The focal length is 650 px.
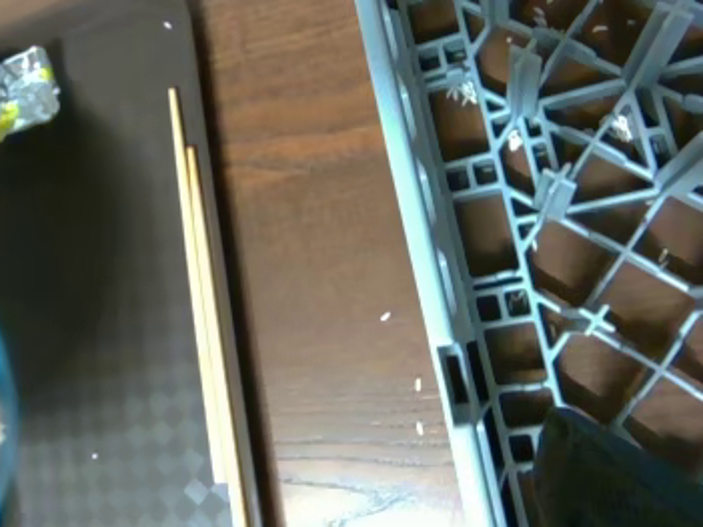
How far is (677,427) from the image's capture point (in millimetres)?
322

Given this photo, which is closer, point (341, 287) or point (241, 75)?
point (341, 287)

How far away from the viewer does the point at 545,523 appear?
0.095m

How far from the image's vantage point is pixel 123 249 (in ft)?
1.303

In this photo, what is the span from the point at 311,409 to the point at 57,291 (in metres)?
0.185

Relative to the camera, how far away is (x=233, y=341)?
37.2cm

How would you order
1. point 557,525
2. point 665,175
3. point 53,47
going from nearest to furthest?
point 557,525
point 665,175
point 53,47

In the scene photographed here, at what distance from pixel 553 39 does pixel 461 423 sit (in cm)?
19.6

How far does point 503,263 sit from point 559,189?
0.204ft

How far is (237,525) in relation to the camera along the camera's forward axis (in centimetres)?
36.2

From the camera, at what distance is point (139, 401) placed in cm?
38.5

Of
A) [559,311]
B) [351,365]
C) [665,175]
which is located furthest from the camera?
[351,365]

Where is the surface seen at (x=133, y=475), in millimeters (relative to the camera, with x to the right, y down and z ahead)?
(-132, 128, 382)

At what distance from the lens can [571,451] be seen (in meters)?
0.088

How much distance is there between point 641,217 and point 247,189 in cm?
20.5

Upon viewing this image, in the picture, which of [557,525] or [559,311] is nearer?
[557,525]

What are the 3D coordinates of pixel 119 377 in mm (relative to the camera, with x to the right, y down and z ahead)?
(-144, 71, 390)

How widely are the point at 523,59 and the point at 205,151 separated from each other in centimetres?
19.8

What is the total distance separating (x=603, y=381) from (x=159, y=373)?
0.238 meters

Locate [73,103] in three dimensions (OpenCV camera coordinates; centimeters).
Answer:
(-19.0, -11.0, 41.6)

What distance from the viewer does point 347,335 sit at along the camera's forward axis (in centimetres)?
36.5

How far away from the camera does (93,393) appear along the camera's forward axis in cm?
39.3

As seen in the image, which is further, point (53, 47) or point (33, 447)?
point (53, 47)
